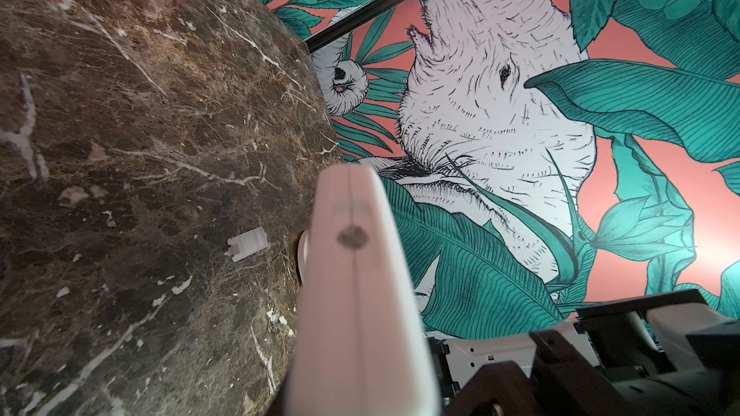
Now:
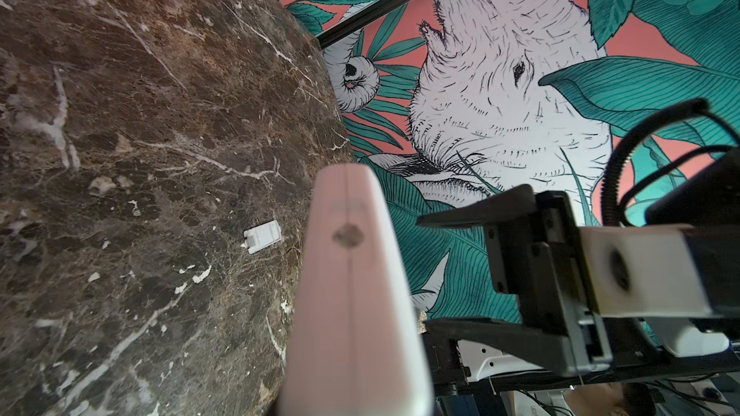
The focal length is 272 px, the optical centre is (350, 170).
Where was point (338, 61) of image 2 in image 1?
[327, 64]
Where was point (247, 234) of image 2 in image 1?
[230, 241]
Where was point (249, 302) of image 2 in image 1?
[233, 312]
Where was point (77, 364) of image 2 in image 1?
[43, 385]
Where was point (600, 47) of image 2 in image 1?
[582, 50]
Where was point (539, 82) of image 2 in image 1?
[525, 85]
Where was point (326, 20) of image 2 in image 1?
[314, 24]
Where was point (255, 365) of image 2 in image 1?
[239, 377]
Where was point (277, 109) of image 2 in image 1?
[263, 114]
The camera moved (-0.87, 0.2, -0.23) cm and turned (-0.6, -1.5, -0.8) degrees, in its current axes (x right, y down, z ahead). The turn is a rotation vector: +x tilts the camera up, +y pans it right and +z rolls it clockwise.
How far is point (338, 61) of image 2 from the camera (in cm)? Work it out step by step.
Same point in image 1: (327, 64)
Lens distortion: small
Corrected for the turn = (327, 64) rotated by (0.6, 1.5, 0.8) degrees = (336, 61)
Shift in x = 336 - 338 = -2 px, too small to triangulate
Depth ≈ 86.8 cm
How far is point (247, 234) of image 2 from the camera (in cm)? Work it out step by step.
Same point in image 1: (230, 241)
Lens distortion: small
Corrected for the turn = (230, 241) rotated by (0.6, 1.5, 0.8) degrees = (238, 236)
Shift in x = 238 - 247 = -9 px, too small to triangulate
Depth ≈ 30.7 cm
